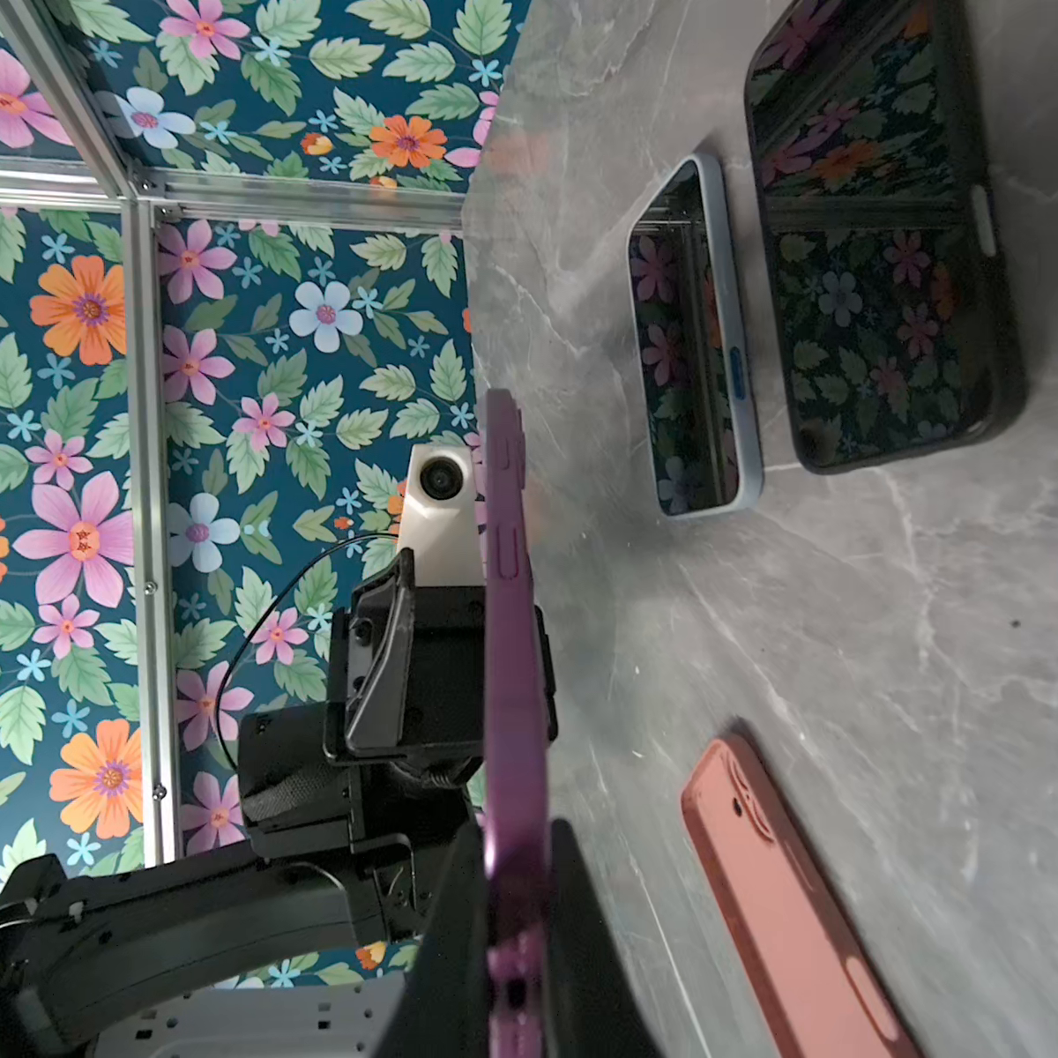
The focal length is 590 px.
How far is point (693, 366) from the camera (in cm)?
28.6
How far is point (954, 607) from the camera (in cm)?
17.4
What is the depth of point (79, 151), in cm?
62.5
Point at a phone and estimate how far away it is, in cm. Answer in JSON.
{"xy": [693, 365], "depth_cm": 28.6}
